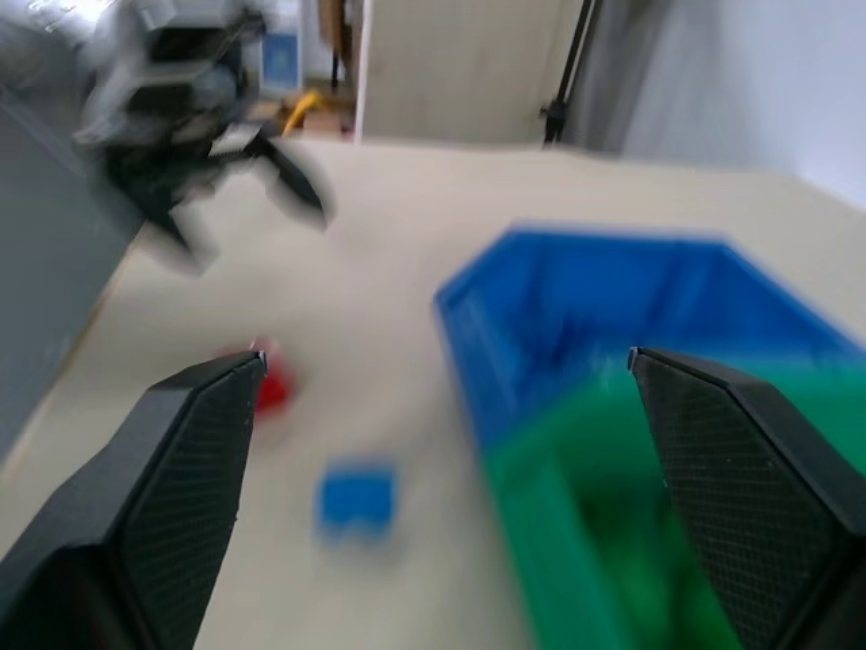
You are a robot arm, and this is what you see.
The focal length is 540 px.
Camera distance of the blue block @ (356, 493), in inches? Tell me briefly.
8.7 inches, roughly.

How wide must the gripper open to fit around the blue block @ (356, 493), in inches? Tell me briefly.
About 1.2 inches.

